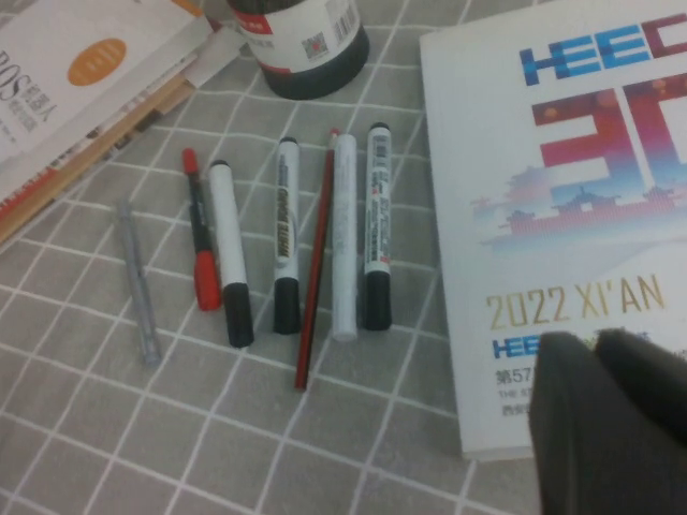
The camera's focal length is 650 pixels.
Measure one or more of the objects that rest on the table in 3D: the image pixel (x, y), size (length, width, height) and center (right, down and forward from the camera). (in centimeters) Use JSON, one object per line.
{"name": "white marker", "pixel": [377, 300], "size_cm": [14.1, 1.6, 1.5], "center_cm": [2.2, -2.1, 39.1]}
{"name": "white marker", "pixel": [287, 311], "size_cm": [13.9, 1.5, 1.7], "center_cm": [-3.3, -1.5, 40.3]}
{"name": "white marker", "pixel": [235, 294], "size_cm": [13.5, 1.7, 1.8], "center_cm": [-6.9, -0.4, 40.6]}

